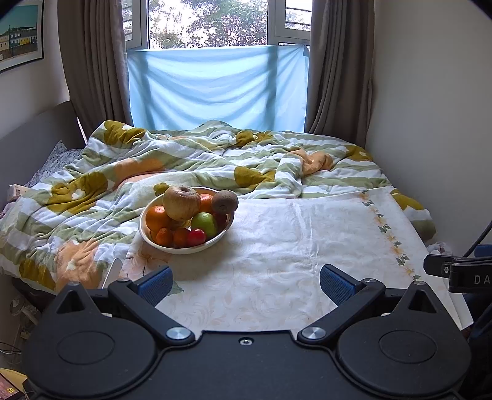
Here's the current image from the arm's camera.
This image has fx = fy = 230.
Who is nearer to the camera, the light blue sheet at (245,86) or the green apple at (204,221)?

The green apple

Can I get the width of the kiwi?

4.9 cm

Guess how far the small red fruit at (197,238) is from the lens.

37.4 cm

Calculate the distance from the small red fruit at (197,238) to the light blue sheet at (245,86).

137.3 cm

